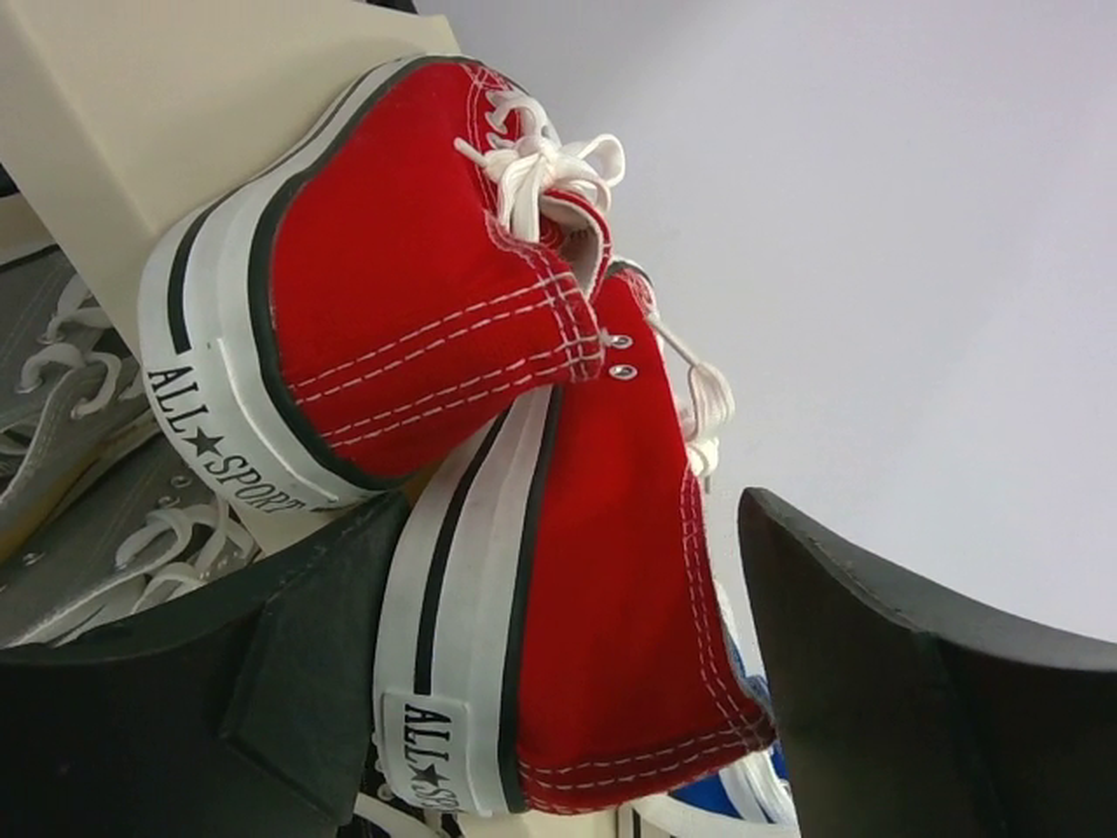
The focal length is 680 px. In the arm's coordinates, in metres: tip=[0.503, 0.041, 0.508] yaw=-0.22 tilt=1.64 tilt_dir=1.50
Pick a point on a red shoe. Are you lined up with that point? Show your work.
Red shoe: at (342, 315)
Spot straight below the gripper: (571, 507)
Error right in the picture ≈ -0.064 m
Error up in the picture ≈ -0.007 m, ignoring height (the point only appears above the landing spot because of the viewpoint)
Picture right, in the arm's axes = (cos(yaw), sin(yaw)) = (cos(-0.22), sin(-0.22)) = (0.976, -0.218)
Picture up, in the arm's axes = (-sin(yaw), cos(yaw)) = (0.218, 0.976)
Move = error right × picture right + error up × picture up = -0.064 × (0.976, -0.218) + (-0.007) × (0.218, 0.976) = (-0.064, 0.007) m
Target = tip + move = (0.503, 0.041) + (-0.064, 0.007) = (0.439, 0.048) m
Distance to move = √((-0.064)² + 0.007²) = 0.064 m
Lined up (within 0.02 m)? 0.064 ≥ 0.02, so no
